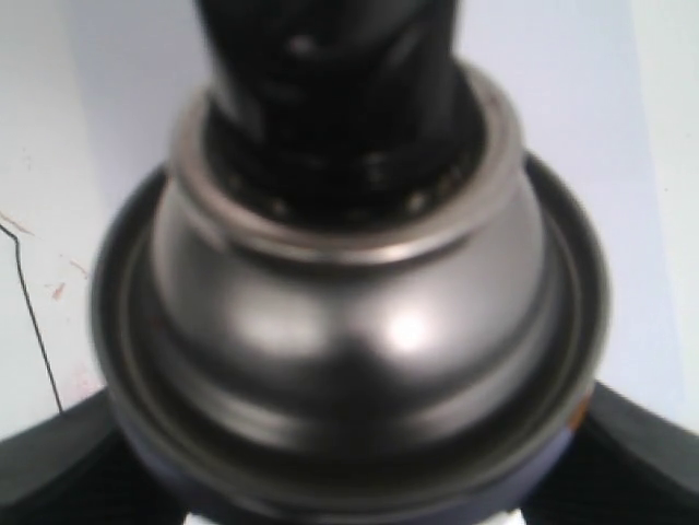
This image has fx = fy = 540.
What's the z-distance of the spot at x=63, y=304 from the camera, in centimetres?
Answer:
Around 19.6 cm
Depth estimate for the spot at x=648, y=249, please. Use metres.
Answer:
Around 0.224 m
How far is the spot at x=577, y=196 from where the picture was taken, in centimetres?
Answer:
Around 21.9 cm
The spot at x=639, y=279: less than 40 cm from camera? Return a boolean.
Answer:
True
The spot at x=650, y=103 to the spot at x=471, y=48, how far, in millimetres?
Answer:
Around 78 mm
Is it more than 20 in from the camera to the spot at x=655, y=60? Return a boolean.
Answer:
False
